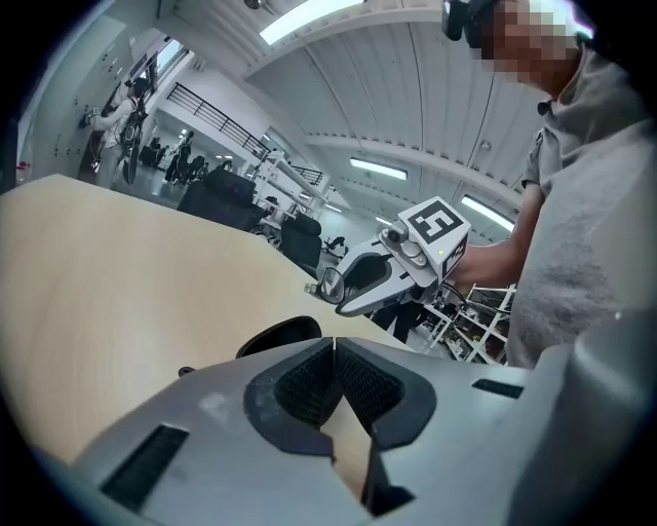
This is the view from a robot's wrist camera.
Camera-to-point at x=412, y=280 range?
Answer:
~0.6 feet
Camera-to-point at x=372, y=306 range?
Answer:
~0.6 feet
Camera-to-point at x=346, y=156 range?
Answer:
~10.2 feet
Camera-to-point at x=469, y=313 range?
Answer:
~10.2 feet
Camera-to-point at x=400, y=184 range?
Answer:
~10.3 feet
